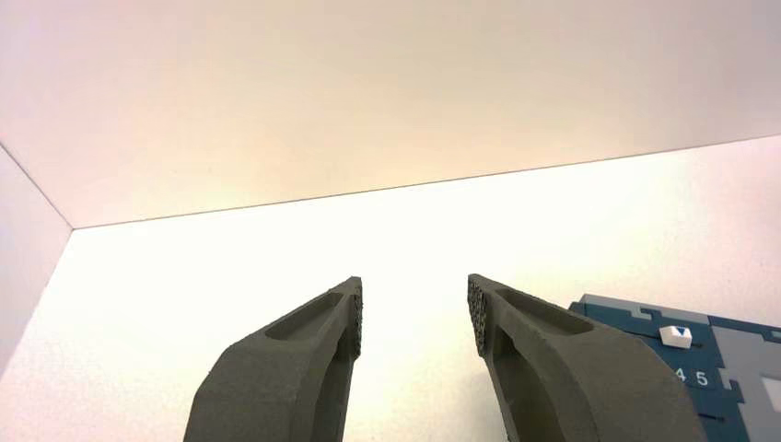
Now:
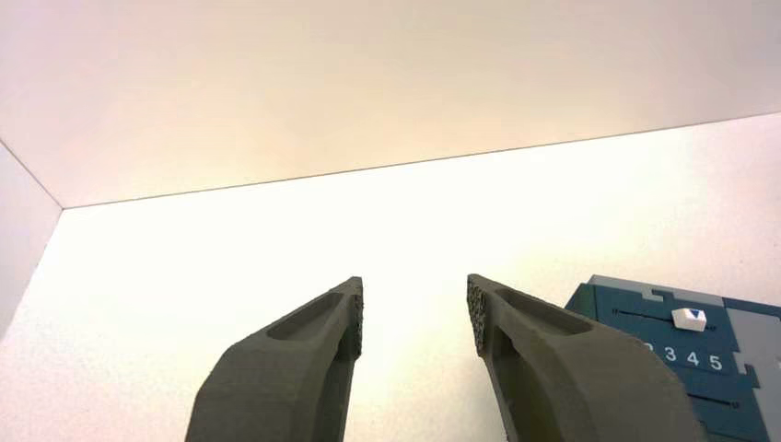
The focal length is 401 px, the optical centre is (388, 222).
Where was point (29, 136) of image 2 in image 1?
[46, 160]
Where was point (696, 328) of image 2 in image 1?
[682, 345]
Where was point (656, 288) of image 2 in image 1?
[644, 307]
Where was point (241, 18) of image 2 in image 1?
[251, 51]
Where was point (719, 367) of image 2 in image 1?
[705, 383]
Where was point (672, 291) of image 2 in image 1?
[660, 309]
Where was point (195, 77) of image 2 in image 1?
[206, 105]
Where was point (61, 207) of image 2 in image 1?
[71, 227]
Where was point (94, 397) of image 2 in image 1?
[100, 413]
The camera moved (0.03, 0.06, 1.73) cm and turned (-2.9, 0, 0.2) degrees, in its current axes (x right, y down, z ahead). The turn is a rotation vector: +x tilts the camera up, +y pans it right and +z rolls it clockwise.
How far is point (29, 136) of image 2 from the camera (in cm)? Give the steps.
Match in image 1: (46, 160)
Lens distortion: small
Without the rotation = (46, 160) rotated by (2.9, 0, -0.2) degrees = (43, 140)
Parallax in x = 43 - 29 = 14 px
Pixels from centre = 43 - 388 = -345 px
Depth = (focal length × move right - pixels from centre × move ahead) / parallax = (401 × 0.03 - (-345) × 1.73) / 14 = (12.03 - (-596.85)) / 14 = 608.88 / 14 = 43.5 cm
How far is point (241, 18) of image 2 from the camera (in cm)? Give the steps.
Match in image 1: (251, 51)
Lens distortion: small
Without the rotation = (251, 51) rotated by (2.9, 0, -0.2) degrees = (247, 27)
Parallax in y = 27 - 18 = 9 px, too small to triangulate
Depth ≈ 38.2 cm
